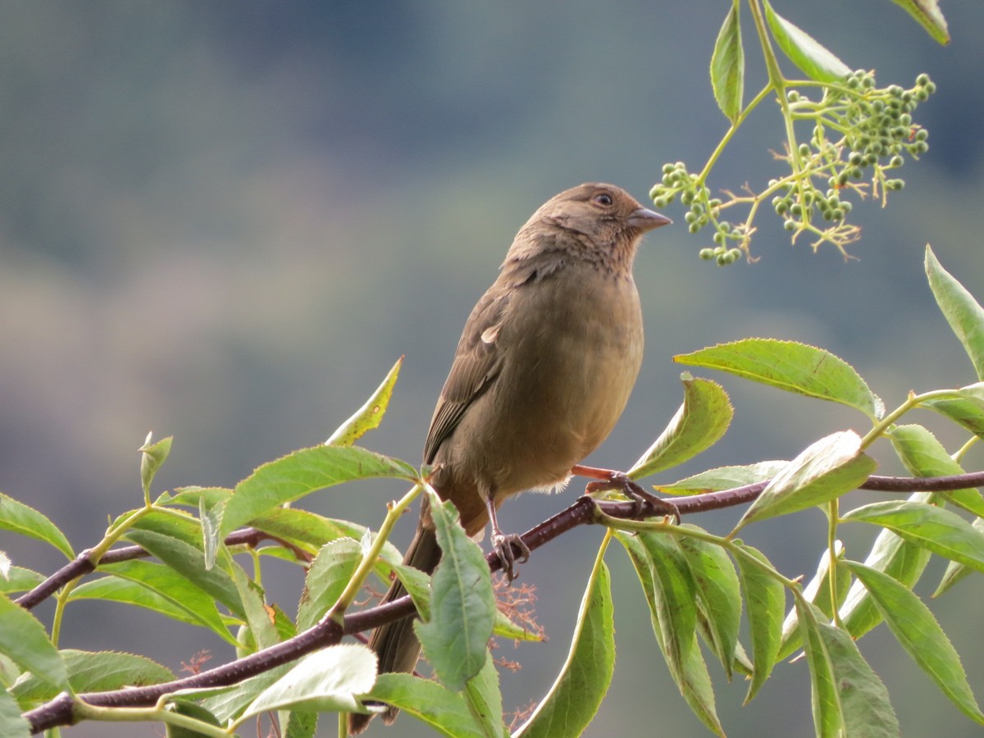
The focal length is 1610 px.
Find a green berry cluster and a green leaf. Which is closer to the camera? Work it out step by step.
Green berry cluster: at (815, 164), depth ≈ 62.9 cm
Green leaf: at (791, 370), depth ≈ 49.2 cm
Compare the depths: 49.2 < 62.9
Answer: green leaf
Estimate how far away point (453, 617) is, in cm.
43.5
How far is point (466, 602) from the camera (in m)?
0.437
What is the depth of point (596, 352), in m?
0.751
